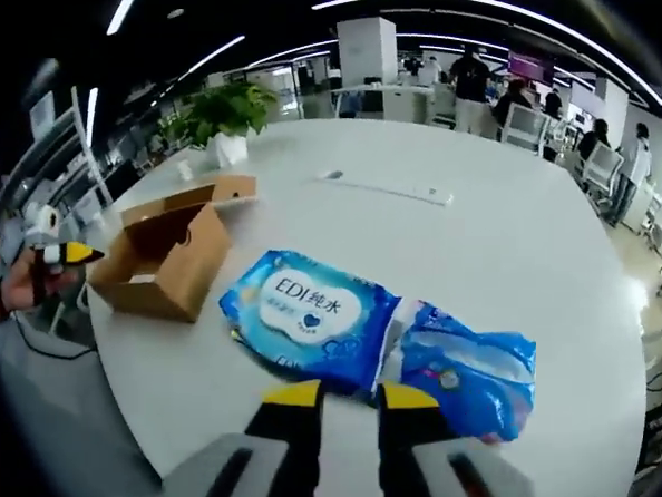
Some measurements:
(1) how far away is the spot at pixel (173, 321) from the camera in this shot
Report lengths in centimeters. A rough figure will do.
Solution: 28
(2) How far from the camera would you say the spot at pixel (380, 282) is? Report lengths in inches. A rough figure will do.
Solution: 11
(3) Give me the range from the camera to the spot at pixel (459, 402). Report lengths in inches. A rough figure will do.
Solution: 5
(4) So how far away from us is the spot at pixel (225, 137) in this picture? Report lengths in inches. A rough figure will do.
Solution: 26
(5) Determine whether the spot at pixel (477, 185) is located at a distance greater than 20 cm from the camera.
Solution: Yes.
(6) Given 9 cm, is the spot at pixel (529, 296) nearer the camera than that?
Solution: No.
